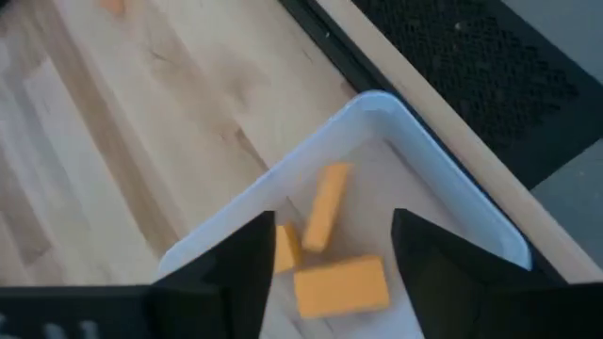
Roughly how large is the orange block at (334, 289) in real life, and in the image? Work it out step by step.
True size: about 5.9 cm
Edge pixels: (297, 297), (384, 280)
Apparent size = sqrt((384 - 297)^2 + (297 - 280)^2) = 89 px
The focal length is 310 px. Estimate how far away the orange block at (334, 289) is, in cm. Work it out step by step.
Distance = focal length * true size / apparent size = 310 * 5.9 / 89 = 20.6 cm
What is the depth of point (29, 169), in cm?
32.3
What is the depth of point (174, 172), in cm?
27.9
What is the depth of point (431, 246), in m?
0.08
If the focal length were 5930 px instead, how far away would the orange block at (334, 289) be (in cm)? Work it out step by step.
Distance = focal length * true size / apparent size = 5930 * 5.9 / 89 = 393.1 cm
